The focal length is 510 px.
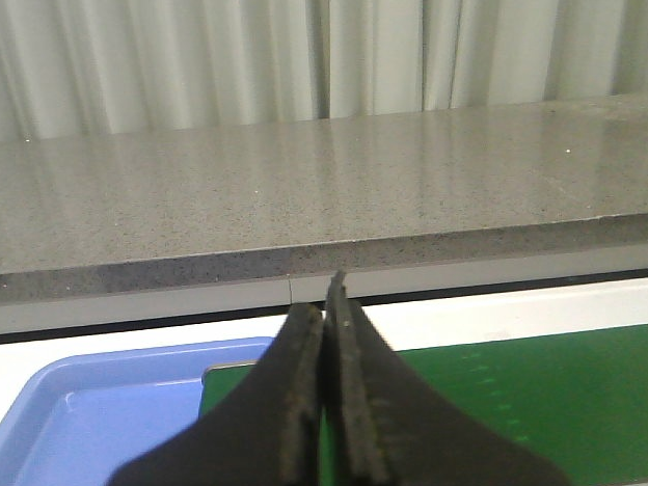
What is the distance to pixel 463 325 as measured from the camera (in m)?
0.600

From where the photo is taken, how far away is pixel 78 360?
0.535 m

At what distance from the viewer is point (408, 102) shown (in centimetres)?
116.8

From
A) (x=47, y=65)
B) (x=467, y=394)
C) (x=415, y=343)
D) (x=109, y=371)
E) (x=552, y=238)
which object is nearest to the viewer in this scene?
(x=467, y=394)

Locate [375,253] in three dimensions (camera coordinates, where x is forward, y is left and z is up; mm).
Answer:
(613, -62, -13)

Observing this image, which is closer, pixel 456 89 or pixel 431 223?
pixel 431 223

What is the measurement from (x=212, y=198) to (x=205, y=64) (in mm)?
497

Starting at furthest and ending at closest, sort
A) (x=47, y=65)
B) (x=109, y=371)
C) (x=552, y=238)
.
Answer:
(x=47, y=65)
(x=552, y=238)
(x=109, y=371)

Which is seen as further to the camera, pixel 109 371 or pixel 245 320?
pixel 245 320

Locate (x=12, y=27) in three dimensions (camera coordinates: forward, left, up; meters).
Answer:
(1.023, 0.633, 0.439)

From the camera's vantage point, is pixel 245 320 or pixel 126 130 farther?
pixel 126 130

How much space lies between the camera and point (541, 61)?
1149 millimetres

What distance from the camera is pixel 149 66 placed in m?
1.117

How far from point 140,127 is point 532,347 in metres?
1.019

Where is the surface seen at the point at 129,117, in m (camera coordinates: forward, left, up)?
(1.158, 0.445, 0.286)

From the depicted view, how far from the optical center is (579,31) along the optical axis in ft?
3.796

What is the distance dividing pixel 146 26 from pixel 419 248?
2.682 feet

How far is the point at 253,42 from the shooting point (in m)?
1.081

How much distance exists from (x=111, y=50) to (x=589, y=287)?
1.012 meters

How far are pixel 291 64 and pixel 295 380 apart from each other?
1113 millimetres

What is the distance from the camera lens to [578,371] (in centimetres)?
41.9

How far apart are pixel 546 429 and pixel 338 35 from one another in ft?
3.039

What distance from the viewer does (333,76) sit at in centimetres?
112.7
